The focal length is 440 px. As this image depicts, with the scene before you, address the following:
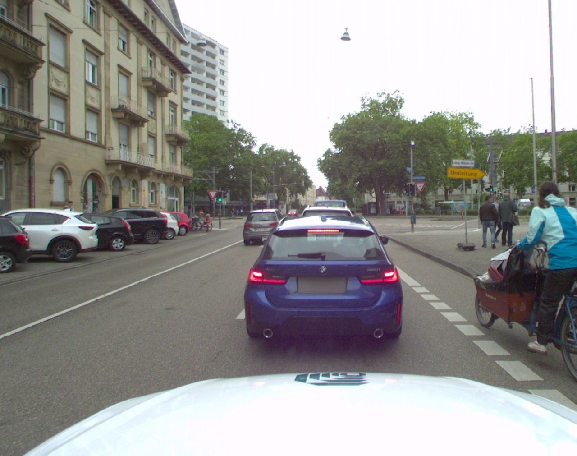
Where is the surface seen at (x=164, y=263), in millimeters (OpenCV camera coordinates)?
(-3740, 1043, 13848)

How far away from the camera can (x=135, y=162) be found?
31843 mm

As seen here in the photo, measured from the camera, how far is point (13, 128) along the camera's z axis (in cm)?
1966

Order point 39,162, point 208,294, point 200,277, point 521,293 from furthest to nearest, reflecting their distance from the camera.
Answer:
1. point 39,162
2. point 200,277
3. point 208,294
4. point 521,293

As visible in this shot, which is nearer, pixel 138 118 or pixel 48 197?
pixel 48 197

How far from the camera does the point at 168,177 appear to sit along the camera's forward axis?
39.7 metres

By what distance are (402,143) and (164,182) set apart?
39.0 meters

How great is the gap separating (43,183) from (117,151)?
22.2 feet

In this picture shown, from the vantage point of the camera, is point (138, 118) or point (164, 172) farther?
point (164, 172)

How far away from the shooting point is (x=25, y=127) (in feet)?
66.9

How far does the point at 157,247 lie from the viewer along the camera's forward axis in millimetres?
20392

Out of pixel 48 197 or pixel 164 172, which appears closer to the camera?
pixel 48 197

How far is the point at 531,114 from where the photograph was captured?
69.3ft

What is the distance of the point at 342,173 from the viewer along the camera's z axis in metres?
76.0

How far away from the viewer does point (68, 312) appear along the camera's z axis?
7270 mm

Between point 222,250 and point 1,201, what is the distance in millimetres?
10652

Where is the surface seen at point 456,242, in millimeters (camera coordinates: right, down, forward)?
(6712, 565, 16864)

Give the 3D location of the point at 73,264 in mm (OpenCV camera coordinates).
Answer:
(-6617, 1082, 14306)

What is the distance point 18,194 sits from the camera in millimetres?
21486

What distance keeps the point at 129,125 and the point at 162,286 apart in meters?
26.6

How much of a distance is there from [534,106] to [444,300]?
1861 centimetres

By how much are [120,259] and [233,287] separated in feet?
27.9

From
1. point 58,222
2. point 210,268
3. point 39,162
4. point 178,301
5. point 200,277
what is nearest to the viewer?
point 178,301
